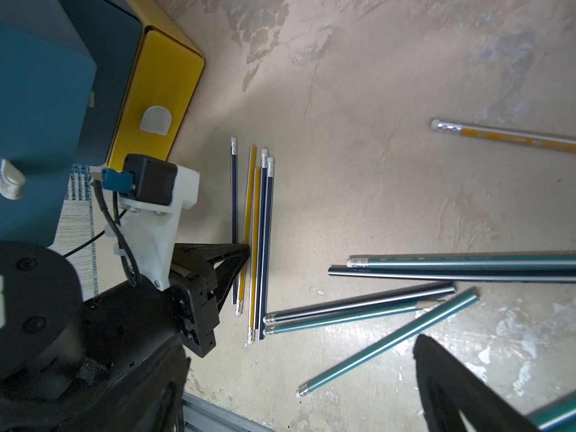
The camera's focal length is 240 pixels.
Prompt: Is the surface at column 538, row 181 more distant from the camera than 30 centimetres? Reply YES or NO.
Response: NO

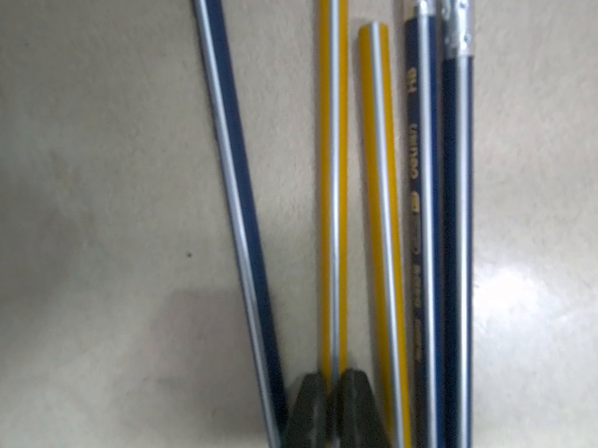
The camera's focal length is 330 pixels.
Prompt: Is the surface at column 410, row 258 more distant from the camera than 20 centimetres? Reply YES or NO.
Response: NO

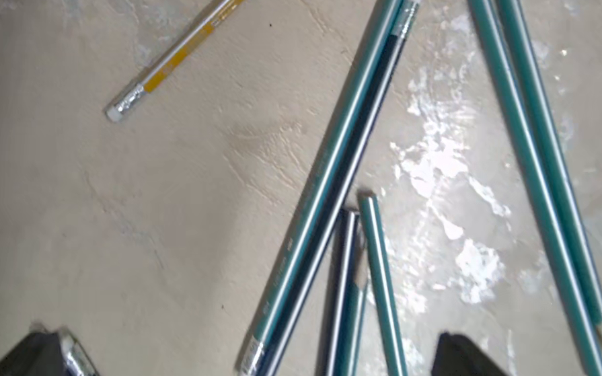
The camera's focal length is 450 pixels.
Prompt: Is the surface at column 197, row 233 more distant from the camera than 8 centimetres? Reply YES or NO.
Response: YES

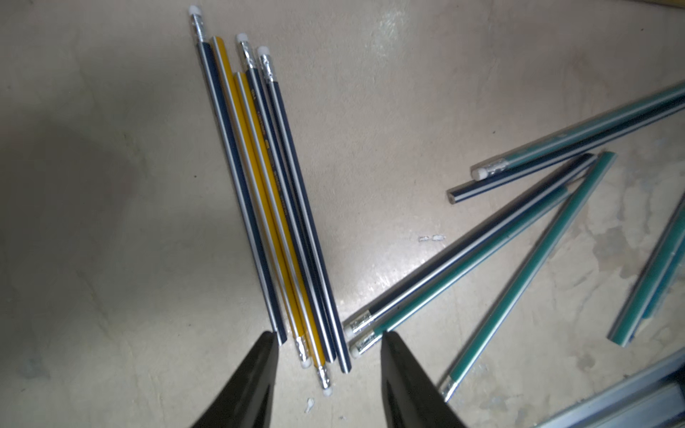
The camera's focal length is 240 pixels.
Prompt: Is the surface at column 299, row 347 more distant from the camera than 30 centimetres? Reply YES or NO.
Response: NO

